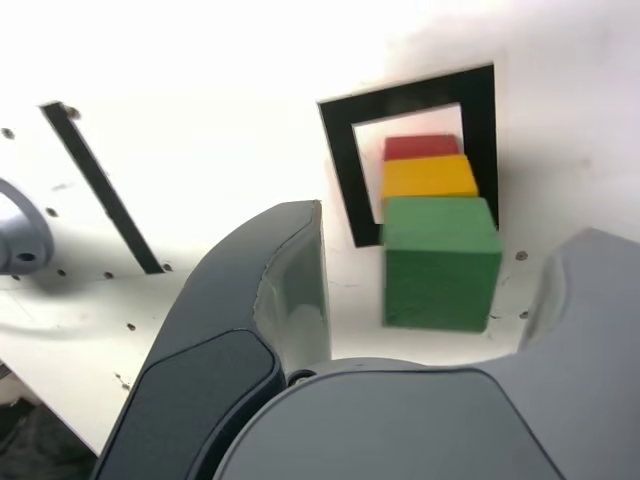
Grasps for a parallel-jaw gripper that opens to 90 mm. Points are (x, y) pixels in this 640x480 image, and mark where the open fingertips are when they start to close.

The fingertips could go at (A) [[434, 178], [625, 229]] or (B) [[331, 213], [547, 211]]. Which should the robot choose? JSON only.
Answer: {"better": "B", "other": "slips"}

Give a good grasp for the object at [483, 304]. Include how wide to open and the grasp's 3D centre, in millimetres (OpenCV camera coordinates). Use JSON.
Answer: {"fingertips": [[357, 251], [513, 244]], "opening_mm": 62, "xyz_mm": [47, 3, 160]}

